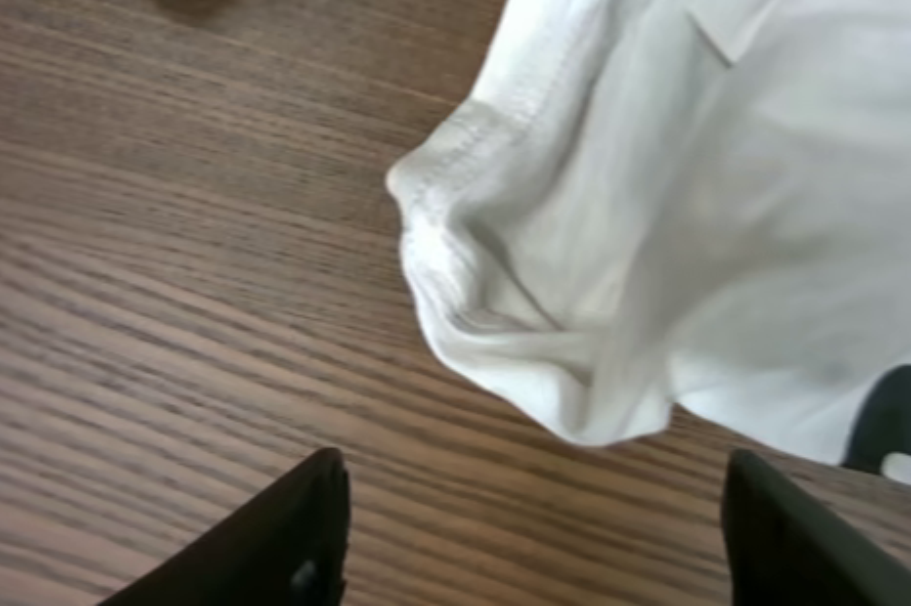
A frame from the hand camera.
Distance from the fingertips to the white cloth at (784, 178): 10.2 cm.
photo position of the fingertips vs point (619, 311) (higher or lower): Lower.
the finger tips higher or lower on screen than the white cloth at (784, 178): Lower.
